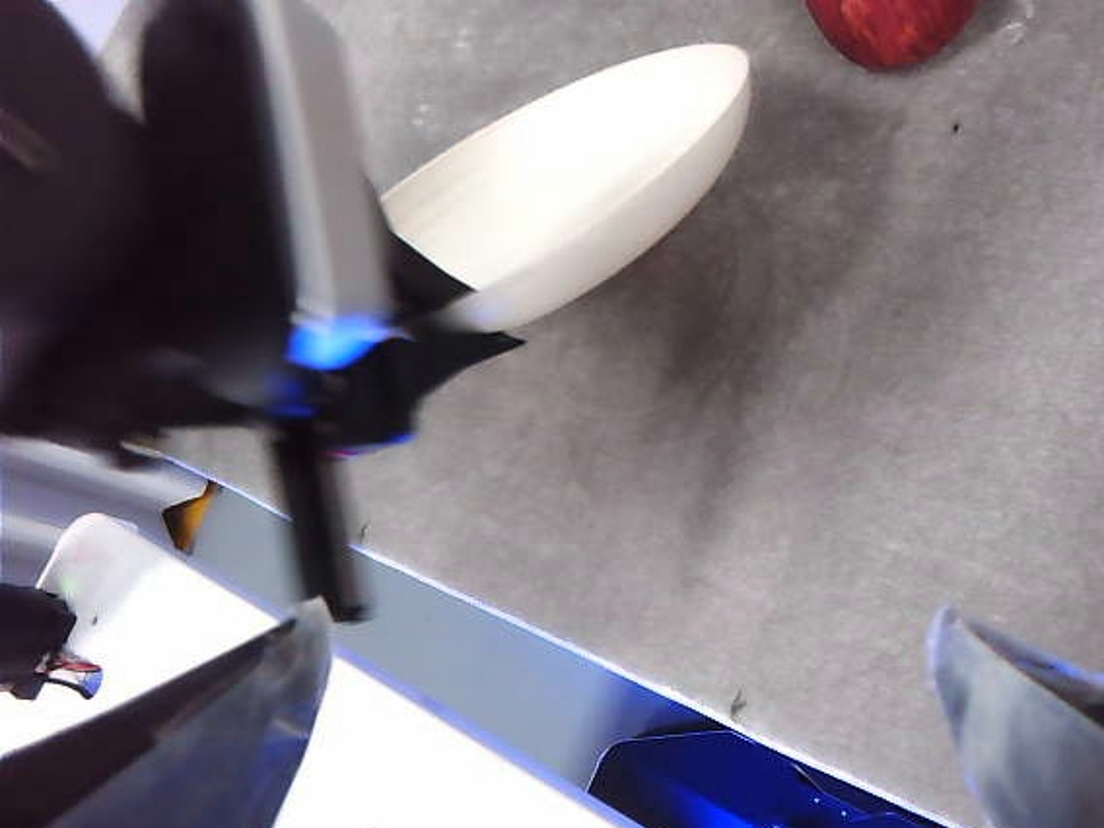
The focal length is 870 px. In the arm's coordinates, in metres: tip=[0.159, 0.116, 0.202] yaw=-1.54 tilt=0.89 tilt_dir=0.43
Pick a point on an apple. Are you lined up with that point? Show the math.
Apple: at (879, 34)
Where the gripper would land, going straight down: (885, 761)
Offset right in the picture: about 0.036 m
Offset up in the picture: about 0.265 m
Picture right, in the arm's axes = (cos(yaw), sin(yaw)) = (cos(-1.54), sin(-1.54)) = (0.031, -1.000)
Picture up, in the arm's axes = (-sin(yaw), cos(yaw)) = (1.000, 0.031)
Move = offset right * picture right + offset up * picture up = 0.036 * (0.031, -1.000) + 0.265 * (1.000, 0.031) = (0.266, -0.028) m
Goal = tip + move = (0.159, 0.116) + (0.266, -0.028) = (0.425, 0.088) m
Length of the move = sqrt(0.266^2 + (-0.028)^2) = 0.267 m
Lined up (within 0.02 m)? 0.267 >= 0.02, so no
